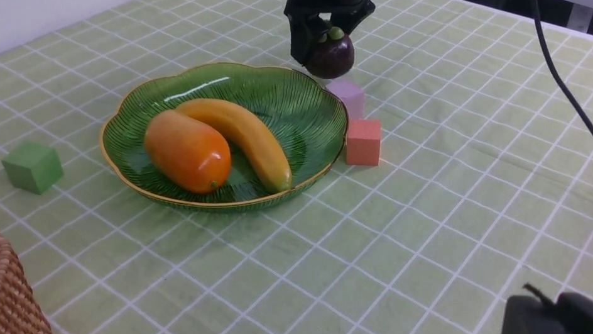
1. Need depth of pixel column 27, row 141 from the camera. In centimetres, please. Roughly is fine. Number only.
58
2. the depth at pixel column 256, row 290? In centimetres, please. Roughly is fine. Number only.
48
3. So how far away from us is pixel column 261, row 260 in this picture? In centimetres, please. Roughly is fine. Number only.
51
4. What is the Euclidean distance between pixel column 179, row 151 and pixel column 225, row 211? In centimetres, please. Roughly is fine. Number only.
7
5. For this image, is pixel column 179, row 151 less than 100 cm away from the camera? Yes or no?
Yes
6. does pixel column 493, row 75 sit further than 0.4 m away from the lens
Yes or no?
Yes
